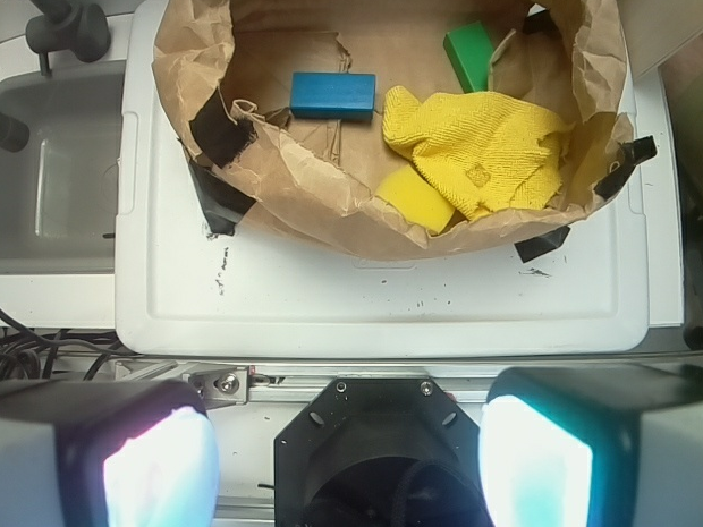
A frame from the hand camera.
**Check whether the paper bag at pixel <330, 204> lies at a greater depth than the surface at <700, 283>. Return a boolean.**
false

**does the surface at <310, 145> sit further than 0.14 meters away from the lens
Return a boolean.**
true

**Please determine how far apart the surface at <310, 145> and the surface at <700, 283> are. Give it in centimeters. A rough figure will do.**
33 centimeters

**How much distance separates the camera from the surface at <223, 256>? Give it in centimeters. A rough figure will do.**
28 centimeters

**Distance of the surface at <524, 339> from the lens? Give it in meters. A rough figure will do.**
0.28 meters

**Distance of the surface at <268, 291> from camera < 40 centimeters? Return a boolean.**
true

